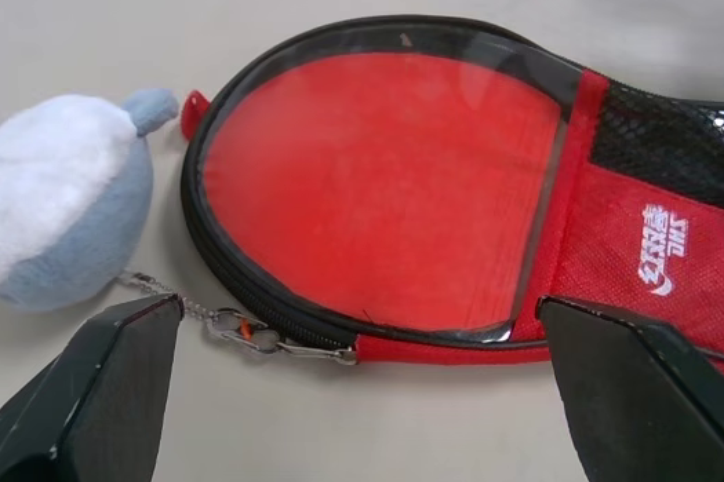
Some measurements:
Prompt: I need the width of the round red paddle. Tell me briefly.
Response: Roughly 138 millimeters.

